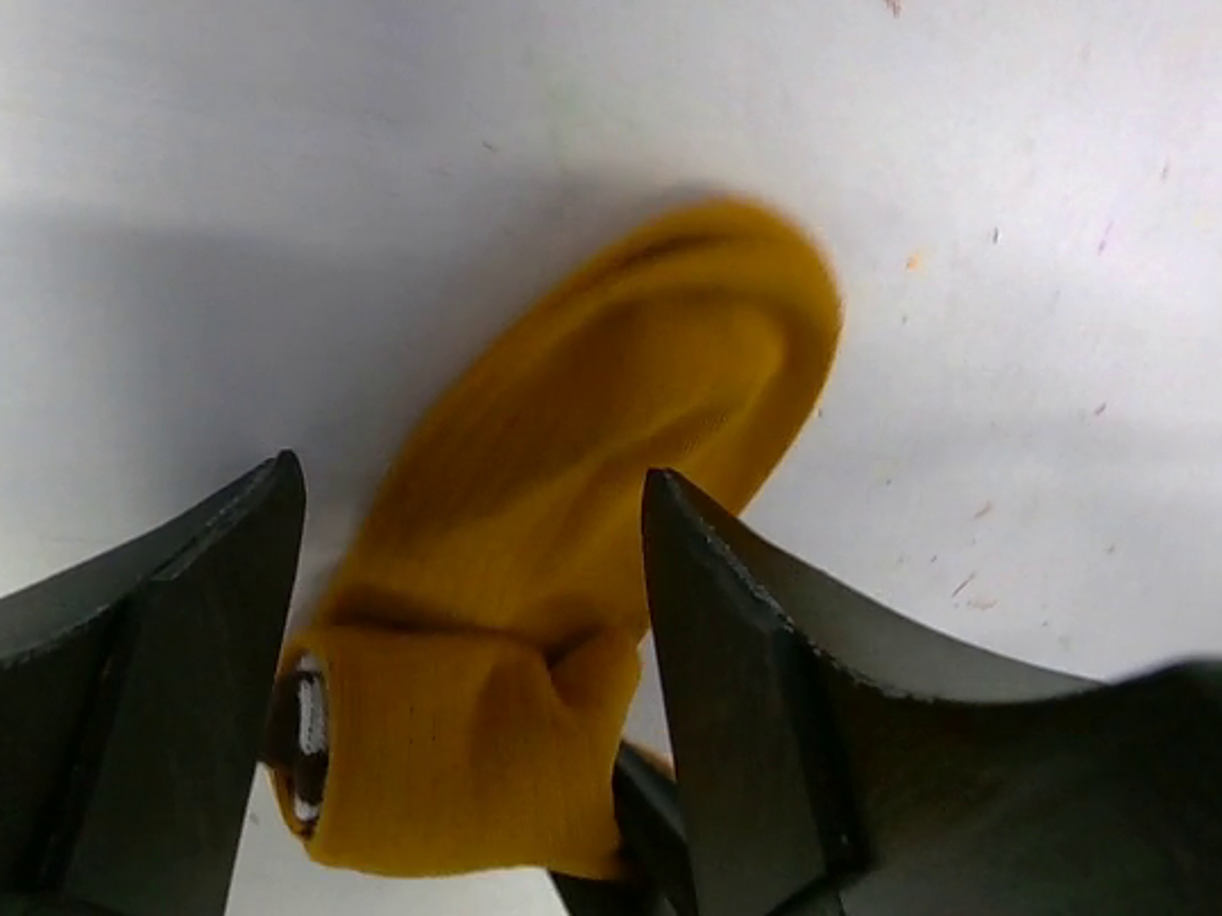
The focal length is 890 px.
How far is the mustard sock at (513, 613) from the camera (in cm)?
15.8
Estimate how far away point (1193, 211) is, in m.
0.21
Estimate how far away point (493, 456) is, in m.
0.16
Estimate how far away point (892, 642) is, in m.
0.08
